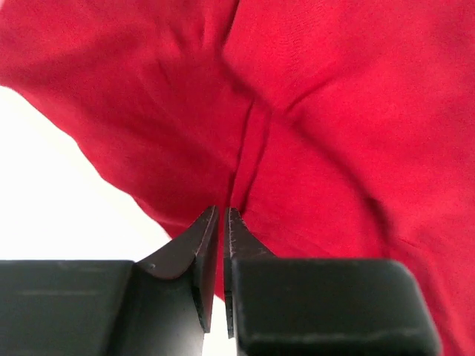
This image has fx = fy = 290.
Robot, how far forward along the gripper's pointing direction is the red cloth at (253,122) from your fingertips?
about 5.5 cm

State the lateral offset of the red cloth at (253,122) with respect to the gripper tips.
1.8 cm right

